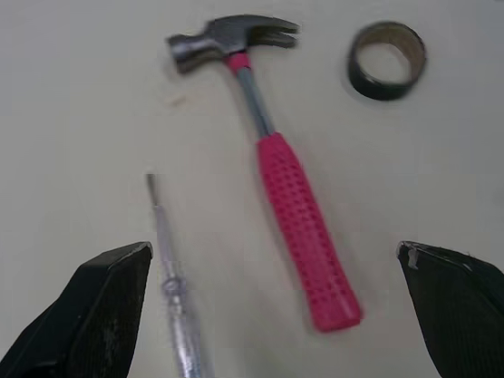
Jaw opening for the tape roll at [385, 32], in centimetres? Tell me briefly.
The estimated width of the tape roll at [385, 32] is 4.1cm.
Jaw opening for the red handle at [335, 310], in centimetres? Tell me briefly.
The estimated width of the red handle at [335, 310] is 2.0cm.
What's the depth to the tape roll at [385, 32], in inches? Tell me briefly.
Seen from the camera, the tape roll at [385, 32] lies at a depth of 7.8in.
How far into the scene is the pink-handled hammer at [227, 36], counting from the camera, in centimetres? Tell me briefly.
The pink-handled hammer at [227, 36] lies at roughly 20.1cm from the camera.
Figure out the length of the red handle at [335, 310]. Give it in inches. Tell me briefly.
The longest side of the red handle at [335, 310] is approximately 4.0in.
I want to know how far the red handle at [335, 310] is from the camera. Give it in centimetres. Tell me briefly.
In camera coordinates, the red handle at [335, 310] has a depth of 16.1cm.
